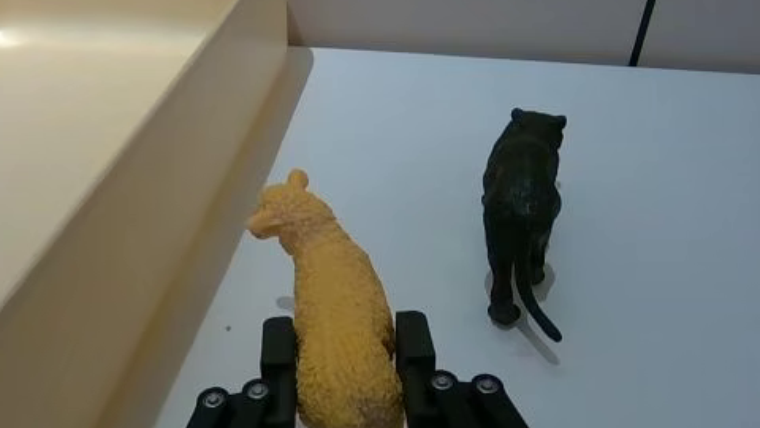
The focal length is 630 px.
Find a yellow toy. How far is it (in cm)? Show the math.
Location: (333, 290)
Edge pixels: (295, 329), (388, 303)
Apparent size = sqrt((388 - 295)^2 + (329 - 303)^2) = 97 px
Real size: about 2.6 cm
Distance = focal length * real size / apparent size = 630 * 2.6 / 97 = 16.9 cm
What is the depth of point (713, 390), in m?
0.207
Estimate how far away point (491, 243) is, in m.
0.210
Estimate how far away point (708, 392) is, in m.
0.208
